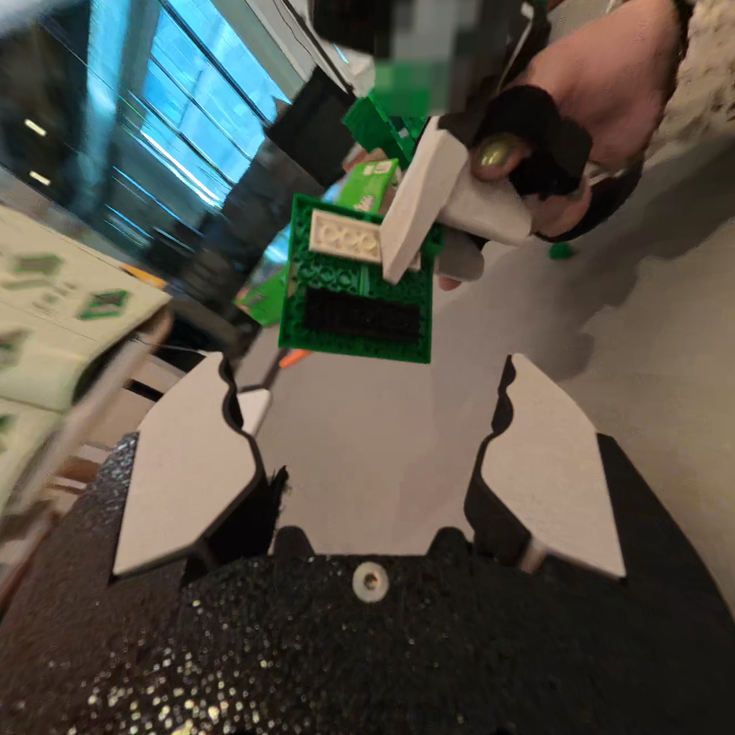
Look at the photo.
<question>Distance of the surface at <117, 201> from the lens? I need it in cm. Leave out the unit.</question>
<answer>420</answer>
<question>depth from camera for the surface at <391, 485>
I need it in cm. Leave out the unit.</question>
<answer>21</answer>
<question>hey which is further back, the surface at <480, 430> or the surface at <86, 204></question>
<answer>surface at <86, 204></answer>
